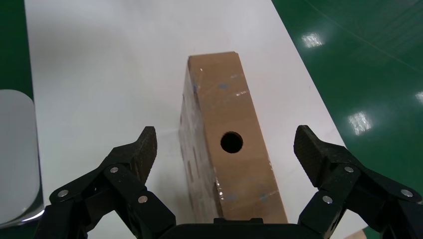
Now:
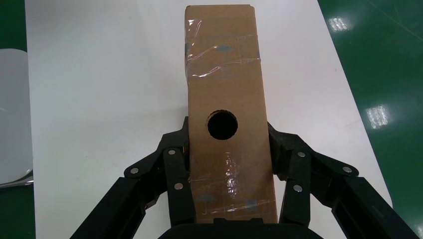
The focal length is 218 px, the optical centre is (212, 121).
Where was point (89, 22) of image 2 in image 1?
[90, 59]
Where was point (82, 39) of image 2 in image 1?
[83, 74]
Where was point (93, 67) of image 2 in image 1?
[95, 98]
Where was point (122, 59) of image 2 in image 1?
[122, 89]
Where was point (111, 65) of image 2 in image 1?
[112, 96]
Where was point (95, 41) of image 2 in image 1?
[95, 75]
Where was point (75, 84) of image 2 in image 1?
[79, 115]
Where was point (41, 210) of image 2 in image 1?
out of view
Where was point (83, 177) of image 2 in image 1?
hidden
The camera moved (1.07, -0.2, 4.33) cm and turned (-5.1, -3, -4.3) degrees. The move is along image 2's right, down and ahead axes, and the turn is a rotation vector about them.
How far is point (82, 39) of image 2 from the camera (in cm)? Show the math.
Match in image 1: (83, 74)
Lens distortion: small
Without the rotation = (83, 74) rotated by (5.1, 3, 4.3) degrees = (100, 46)
Parallax in x = 100 - 82 = 18 px
Pixels from centre = 100 - 212 = -112 px
Depth = (focal length * move right - pixels from centre * move ahead) / parallax = (218 * 1.07 - (-112) * 4.33) / 18 = (233.26 - (-484.96)) / 18 = 718.22 / 18 = 39.9 cm
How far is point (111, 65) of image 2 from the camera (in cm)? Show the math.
Match in image 1: (112, 96)
Lens distortion: small
Without the rotation = (112, 96) rotated by (5.1, 3, 4.3) degrees = (127, 70)
Parallax in x = 127 - 111 = 16 px
Pixels from centre = 127 - 212 = -85 px
Depth = (focal length * move right - pixels from centre * move ahead) / parallax = (218 * 1.07 - (-85) * 4.33) / 16 = (233.26 - (-368.05)) / 16 = 601.31 / 16 = 37.6 cm
